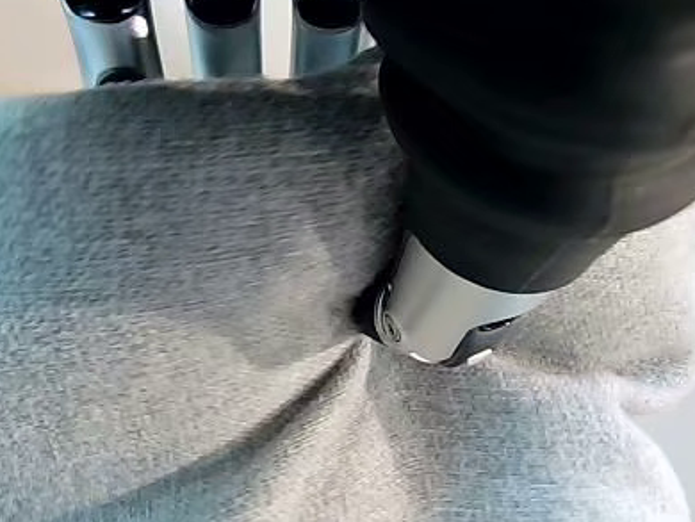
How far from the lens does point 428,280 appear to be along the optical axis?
7.9cm

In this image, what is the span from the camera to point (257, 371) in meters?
0.085

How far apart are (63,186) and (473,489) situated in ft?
0.283

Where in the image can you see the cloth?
(49, 375)

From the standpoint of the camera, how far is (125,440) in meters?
0.077

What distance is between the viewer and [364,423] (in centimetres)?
10.2

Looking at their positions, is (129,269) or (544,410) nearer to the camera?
(129,269)

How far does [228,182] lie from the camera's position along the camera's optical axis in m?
0.071

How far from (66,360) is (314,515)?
49mm

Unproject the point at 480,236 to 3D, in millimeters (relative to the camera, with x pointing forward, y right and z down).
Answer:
(73, 16, -3)

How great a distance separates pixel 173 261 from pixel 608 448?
8.5 centimetres

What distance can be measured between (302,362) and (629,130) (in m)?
0.057

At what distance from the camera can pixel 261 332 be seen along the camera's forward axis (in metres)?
0.081

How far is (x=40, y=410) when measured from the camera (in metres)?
0.073

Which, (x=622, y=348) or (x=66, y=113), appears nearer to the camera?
(x=66, y=113)

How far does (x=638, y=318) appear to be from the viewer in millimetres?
113

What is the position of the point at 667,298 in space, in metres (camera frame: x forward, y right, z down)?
(0.114, 0.059, 0.007)
